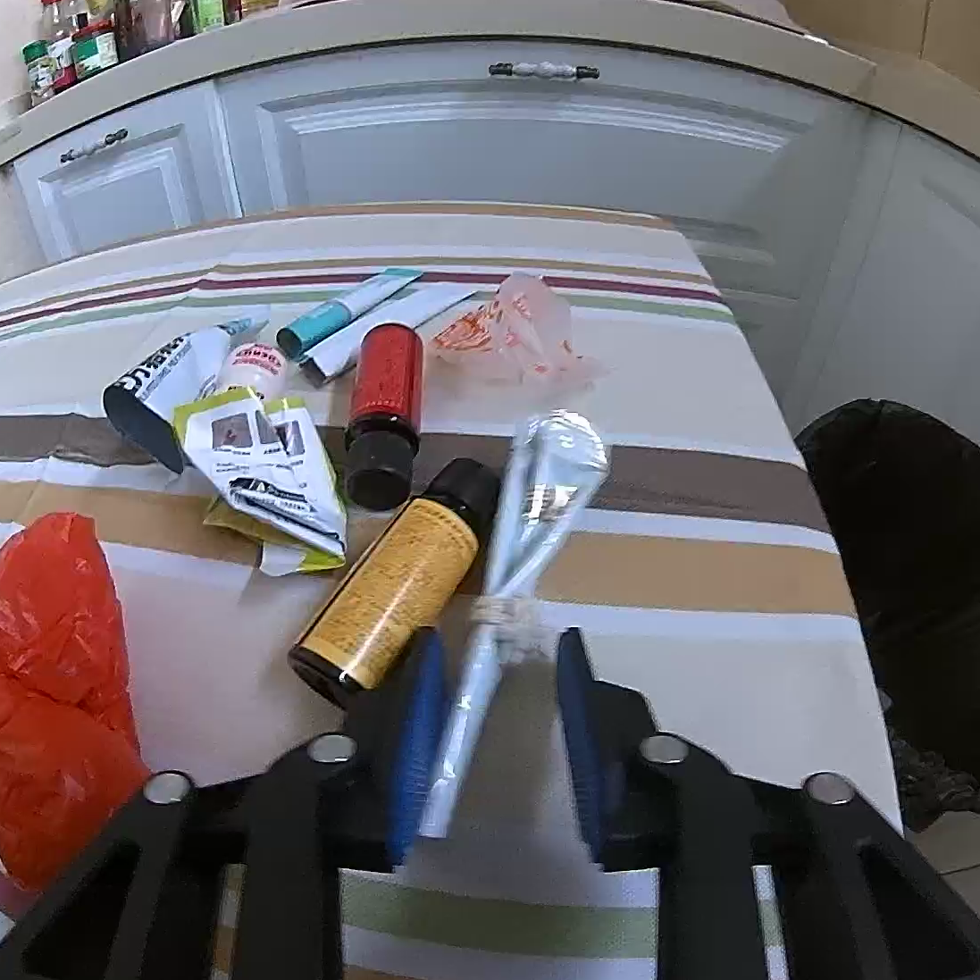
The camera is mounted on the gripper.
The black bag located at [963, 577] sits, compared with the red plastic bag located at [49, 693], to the right in the photo.
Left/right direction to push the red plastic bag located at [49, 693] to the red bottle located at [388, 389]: right.
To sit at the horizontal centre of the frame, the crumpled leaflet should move right.
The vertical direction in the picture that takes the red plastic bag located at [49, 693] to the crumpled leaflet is up.
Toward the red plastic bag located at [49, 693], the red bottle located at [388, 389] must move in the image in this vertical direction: down.
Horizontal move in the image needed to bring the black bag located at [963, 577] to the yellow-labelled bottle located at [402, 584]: left.
